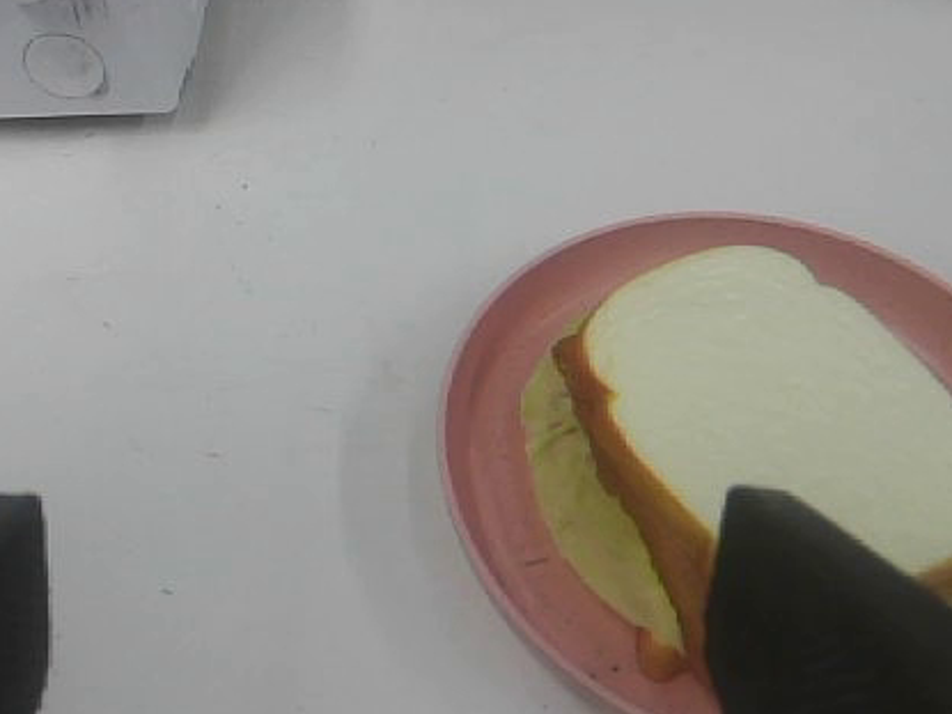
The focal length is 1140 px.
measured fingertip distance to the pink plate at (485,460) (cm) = 28.2
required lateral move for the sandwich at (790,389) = right
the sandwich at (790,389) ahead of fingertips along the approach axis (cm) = 22.0
